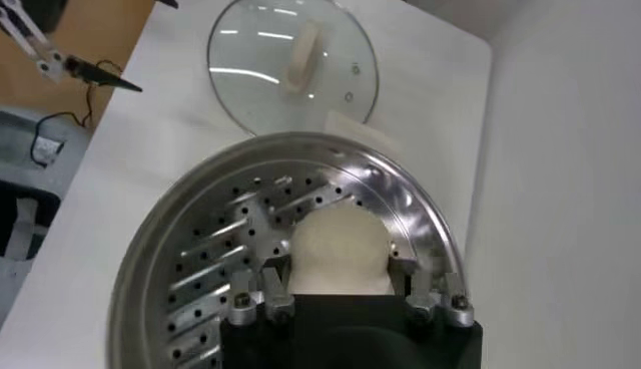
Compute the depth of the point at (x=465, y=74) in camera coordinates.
62.6 cm
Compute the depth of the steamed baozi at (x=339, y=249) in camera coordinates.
22.1 cm
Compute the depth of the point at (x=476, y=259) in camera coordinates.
53.8 cm
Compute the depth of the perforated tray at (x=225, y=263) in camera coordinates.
31.8 cm
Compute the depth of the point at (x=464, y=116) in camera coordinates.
60.7 cm
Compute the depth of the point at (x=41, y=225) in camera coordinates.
79.1 cm
